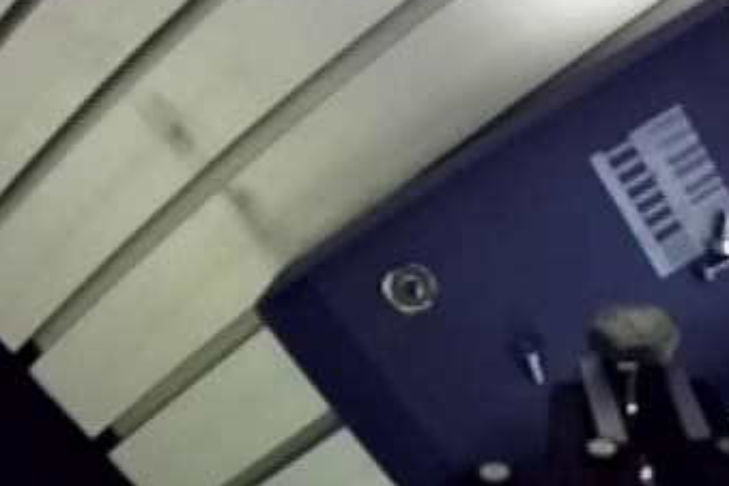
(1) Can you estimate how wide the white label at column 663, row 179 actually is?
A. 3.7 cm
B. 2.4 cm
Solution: A.
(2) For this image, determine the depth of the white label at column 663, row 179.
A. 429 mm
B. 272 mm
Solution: B.
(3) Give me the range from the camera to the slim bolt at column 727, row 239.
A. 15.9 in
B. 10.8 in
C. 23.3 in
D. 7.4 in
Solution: B.
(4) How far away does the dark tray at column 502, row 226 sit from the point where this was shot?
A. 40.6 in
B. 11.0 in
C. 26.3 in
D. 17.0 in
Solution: B.
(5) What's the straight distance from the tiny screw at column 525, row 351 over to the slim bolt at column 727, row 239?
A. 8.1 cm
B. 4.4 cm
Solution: A.
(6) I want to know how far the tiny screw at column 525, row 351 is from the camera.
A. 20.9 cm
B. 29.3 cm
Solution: B.
